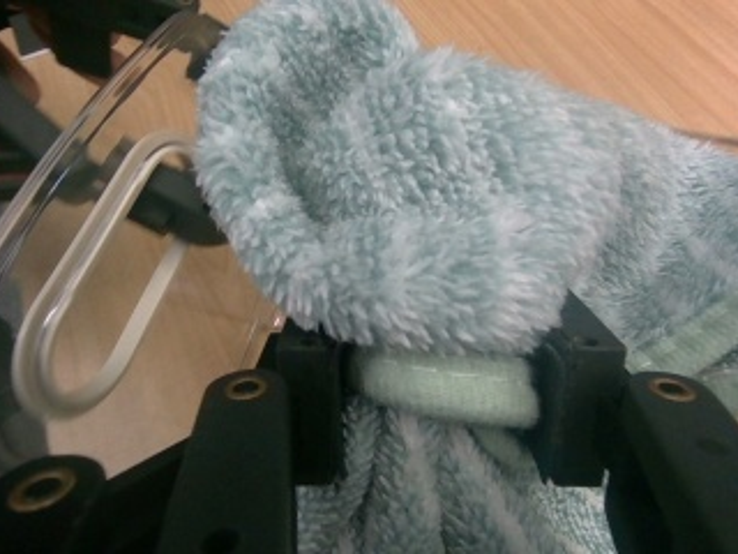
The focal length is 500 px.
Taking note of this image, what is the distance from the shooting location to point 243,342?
24.5 centimetres

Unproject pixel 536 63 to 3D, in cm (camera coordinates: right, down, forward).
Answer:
(10.9, -13.9, 32.2)

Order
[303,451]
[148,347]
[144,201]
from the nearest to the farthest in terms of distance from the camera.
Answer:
[303,451] → [144,201] → [148,347]

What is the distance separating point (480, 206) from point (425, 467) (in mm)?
45

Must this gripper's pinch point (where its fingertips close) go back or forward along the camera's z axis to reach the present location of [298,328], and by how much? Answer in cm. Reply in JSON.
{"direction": "back", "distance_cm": 2.9}

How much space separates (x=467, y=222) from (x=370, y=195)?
1.7 cm

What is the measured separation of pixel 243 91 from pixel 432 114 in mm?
31

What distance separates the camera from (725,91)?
303 mm

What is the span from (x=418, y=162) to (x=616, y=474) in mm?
56

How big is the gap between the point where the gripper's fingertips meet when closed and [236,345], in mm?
155

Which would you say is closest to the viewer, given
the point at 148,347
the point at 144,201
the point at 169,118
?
the point at 144,201

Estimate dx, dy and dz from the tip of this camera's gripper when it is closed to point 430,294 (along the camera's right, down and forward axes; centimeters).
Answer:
(-0.2, -0.4, -3.6)

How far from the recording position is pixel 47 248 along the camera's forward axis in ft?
0.91

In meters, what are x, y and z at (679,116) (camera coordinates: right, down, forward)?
(0.187, -0.097, 0.296)

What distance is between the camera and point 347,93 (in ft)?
0.30

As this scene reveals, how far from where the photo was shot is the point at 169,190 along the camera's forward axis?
0.14 m

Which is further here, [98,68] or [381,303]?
[98,68]

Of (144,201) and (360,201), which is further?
(144,201)

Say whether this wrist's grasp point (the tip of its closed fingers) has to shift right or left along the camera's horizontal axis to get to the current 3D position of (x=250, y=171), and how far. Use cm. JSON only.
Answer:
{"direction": "left", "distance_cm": 3.1}

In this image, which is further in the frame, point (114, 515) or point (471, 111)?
point (471, 111)

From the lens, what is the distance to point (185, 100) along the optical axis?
1.051ft

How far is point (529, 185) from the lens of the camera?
3.23 inches

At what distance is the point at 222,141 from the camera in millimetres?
83

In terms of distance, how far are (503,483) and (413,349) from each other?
30mm

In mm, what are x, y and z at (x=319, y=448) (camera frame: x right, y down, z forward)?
(-8, 27, 79)

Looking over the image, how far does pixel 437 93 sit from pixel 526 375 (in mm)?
49

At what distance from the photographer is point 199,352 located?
244mm
